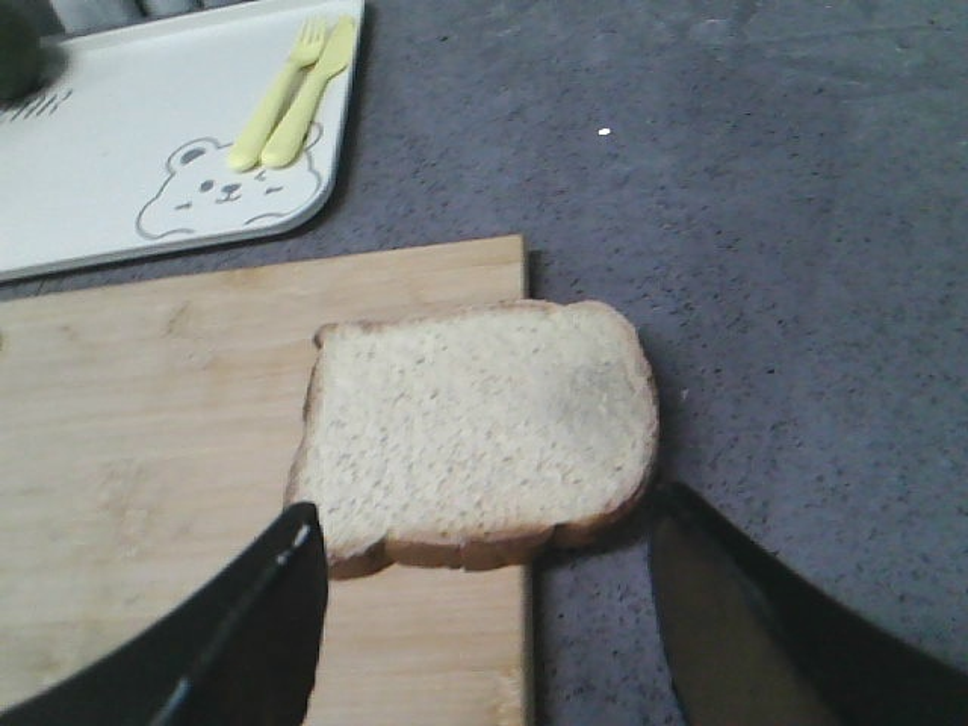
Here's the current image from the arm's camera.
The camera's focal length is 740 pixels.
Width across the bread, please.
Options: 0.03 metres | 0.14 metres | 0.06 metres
0.14 metres
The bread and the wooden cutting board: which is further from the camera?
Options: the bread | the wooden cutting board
the wooden cutting board
